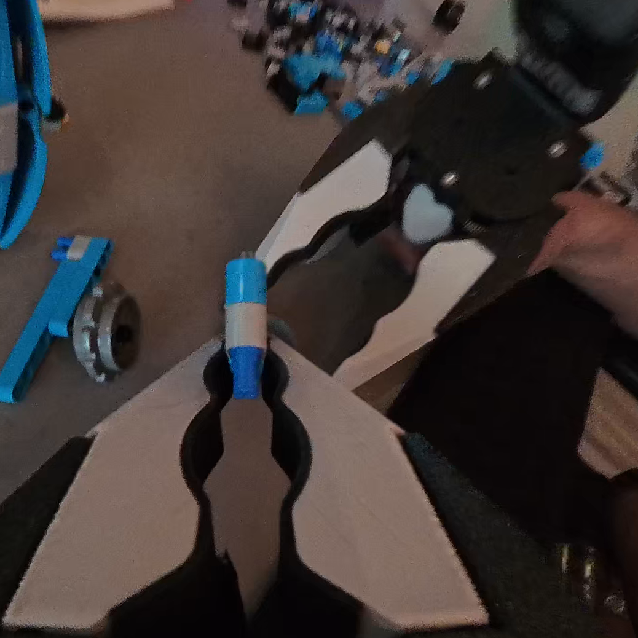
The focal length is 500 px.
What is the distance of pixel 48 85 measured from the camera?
0.15 meters

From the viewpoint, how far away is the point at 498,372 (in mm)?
299

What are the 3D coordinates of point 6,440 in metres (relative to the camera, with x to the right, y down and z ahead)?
(-0.113, 0.045, 0.160)

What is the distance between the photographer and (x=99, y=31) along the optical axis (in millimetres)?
334

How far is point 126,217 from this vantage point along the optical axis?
0.25 m

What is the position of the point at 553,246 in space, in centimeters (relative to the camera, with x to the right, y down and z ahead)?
(12.6, -3.5, 30.5)

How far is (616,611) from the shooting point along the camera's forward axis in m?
0.29

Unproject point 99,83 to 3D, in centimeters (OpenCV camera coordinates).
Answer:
(-13.5, -13.6, 30.3)

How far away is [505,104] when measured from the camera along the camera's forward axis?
0.24 m

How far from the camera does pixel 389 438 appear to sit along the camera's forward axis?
9.5cm

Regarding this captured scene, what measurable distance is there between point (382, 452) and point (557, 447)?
23.1cm

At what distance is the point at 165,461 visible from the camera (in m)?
0.08

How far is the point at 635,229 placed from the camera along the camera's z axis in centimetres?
36.3
